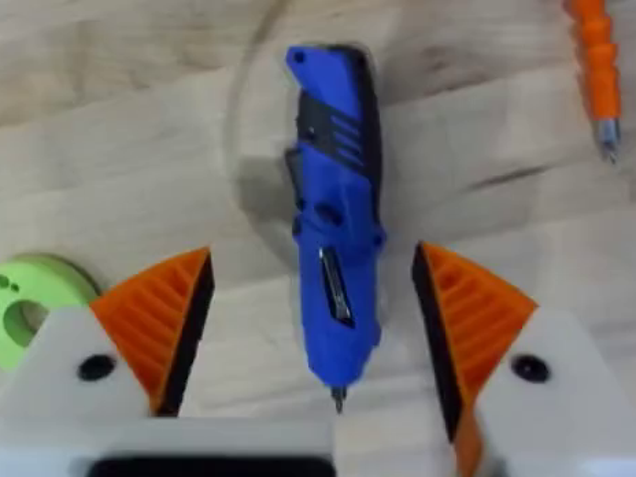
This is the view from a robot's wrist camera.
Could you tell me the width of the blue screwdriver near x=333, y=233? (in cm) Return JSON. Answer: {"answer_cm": 5.2}
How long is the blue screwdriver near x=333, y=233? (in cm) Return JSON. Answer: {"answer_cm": 22.4}
